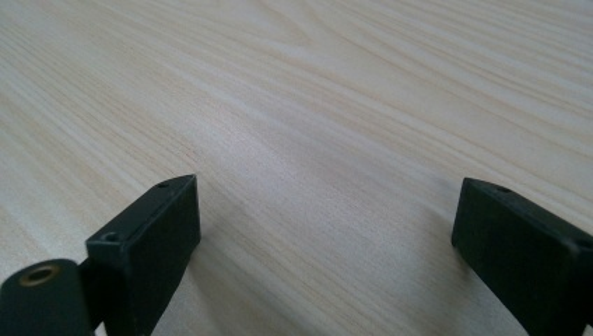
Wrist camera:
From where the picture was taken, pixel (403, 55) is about 143 millimetres away.
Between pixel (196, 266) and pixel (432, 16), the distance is 163 millimetres.
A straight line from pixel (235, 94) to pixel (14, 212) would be 91 millimetres long.
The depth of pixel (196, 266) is 98 millimetres.
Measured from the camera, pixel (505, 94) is 132 millimetres away.
